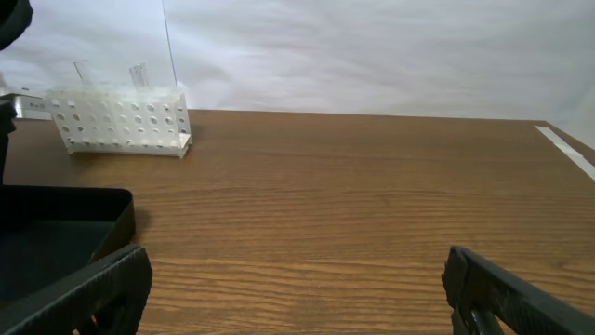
1. can u tell if the white perforated plastic rack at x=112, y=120 is left or right of gripper
Return JSON.
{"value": "left"}
2. What's the camera depth reading for the white perforated plastic rack, in cm? Return JSON.
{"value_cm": 43.2}
